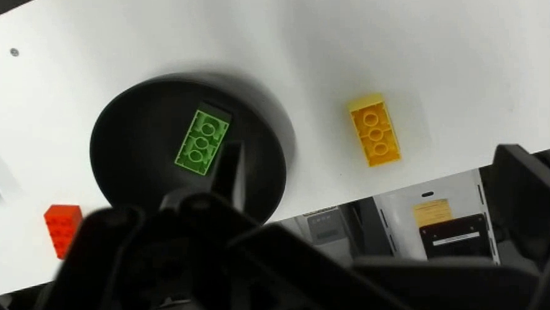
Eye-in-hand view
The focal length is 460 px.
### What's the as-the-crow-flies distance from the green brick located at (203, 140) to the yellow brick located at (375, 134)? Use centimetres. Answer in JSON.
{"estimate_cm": 16.2}

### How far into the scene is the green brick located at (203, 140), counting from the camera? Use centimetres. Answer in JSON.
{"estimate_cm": 43.5}

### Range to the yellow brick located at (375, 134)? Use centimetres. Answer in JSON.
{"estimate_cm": 42.2}

